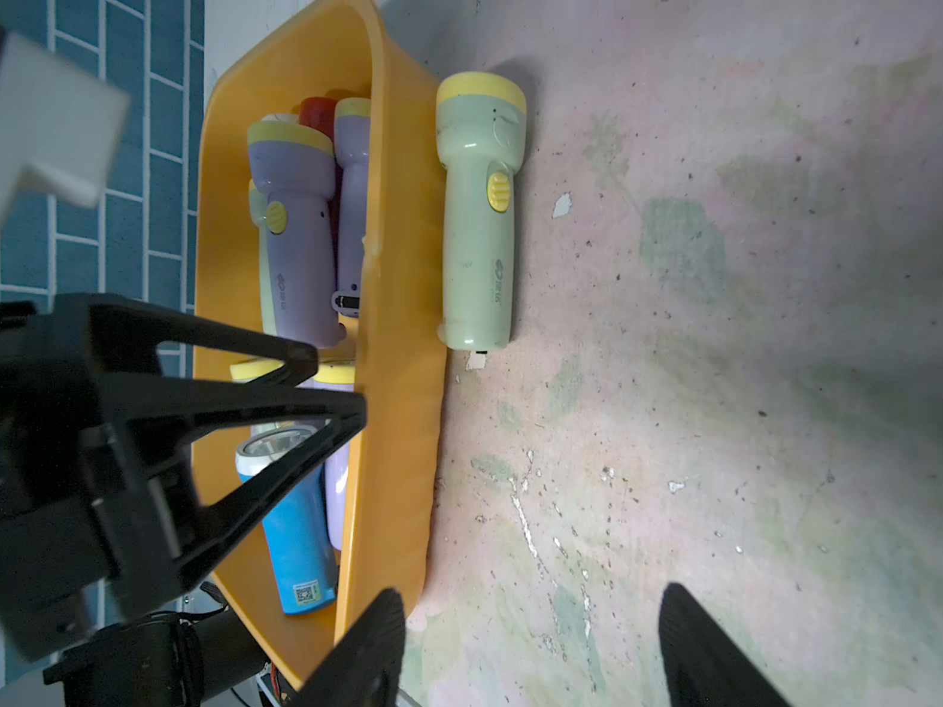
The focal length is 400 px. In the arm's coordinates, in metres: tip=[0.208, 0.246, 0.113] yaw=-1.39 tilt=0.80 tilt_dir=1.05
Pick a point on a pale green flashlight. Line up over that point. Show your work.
Pale green flashlight: at (481, 103)
Going straight down, the gripper lands at: (669, 500)
Error right in the picture: about -0.072 m
Error up in the picture: about 0.170 m
Picture right, in the arm's axes = (cos(yaw), sin(yaw)) = (cos(-1.39), sin(-1.39)) = (0.180, -0.984)
Picture up, in the arm's axes = (-sin(yaw), cos(yaw)) = (0.984, 0.180)
Move = error right * picture right + error up * picture up = -0.072 * (0.180, -0.984) + 0.170 * (0.984, 0.180) = (0.154, 0.101) m
Target = tip + move = (0.208, 0.246) + (0.154, 0.101) = (0.362, 0.347) m
Length of the move = sqrt(0.154^2 + 0.101^2) = 0.184 m
Lined up before the move (within 0.02 m)? 0.184 >= 0.02, so no
